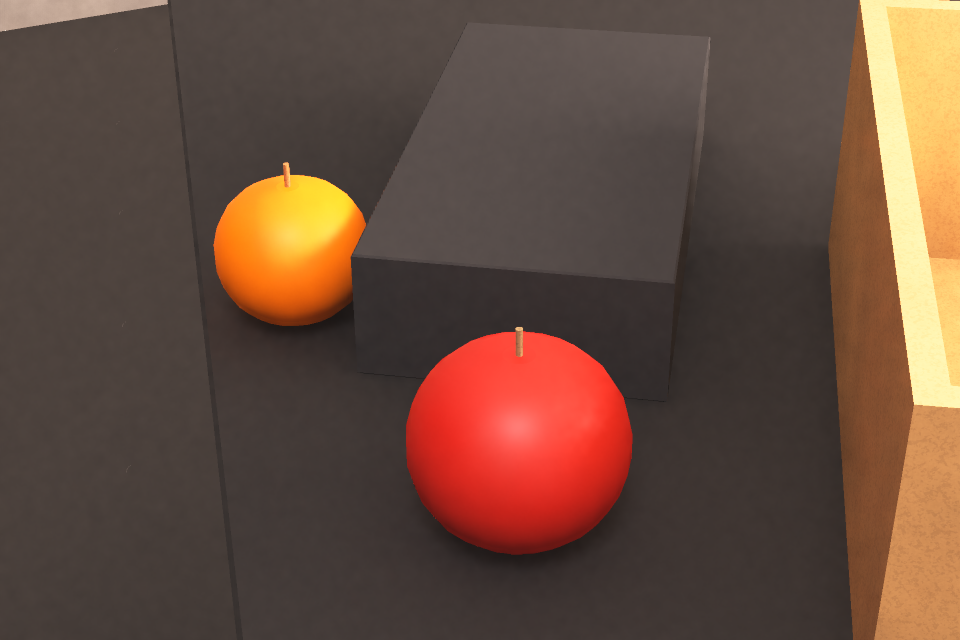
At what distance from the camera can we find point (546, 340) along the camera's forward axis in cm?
53.3

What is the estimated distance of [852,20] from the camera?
3.156 ft

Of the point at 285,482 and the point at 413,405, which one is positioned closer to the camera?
the point at 413,405

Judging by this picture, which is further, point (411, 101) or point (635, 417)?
point (411, 101)

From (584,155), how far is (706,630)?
0.243 meters

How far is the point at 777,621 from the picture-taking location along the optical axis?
20.33 inches

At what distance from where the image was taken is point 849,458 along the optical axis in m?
0.563

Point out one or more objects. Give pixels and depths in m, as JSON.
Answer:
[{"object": "box", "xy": [540, 203], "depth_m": 0.646}]

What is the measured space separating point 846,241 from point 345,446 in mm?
218

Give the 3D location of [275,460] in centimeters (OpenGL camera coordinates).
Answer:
(-7.7, -5.3, -59.2)

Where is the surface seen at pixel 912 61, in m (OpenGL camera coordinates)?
(0.182, 0.109, -0.664)

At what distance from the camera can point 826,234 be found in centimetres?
73.6

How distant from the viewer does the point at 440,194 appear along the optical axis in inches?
25.71

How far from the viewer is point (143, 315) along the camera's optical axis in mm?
2225

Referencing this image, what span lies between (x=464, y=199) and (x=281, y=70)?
0.292 metres

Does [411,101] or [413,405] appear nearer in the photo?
[413,405]

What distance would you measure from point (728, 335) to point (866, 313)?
0.405 ft

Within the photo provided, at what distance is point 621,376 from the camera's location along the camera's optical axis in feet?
2.029
